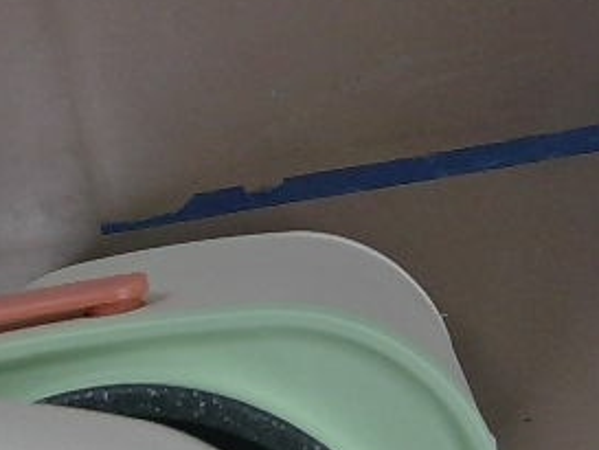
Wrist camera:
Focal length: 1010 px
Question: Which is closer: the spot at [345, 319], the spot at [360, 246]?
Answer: the spot at [345, 319]

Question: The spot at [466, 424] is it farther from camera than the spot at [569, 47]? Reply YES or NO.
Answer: NO

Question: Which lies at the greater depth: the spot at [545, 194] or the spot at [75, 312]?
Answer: the spot at [545, 194]

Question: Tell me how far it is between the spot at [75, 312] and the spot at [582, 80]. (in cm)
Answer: approximately 21.2 centimeters

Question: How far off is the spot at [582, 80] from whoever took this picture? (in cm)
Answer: approximately 37.9 centimeters

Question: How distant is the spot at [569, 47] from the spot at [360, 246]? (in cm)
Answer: approximately 10.8 centimeters

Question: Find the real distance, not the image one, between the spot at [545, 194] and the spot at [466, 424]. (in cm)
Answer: approximately 16.8 centimeters

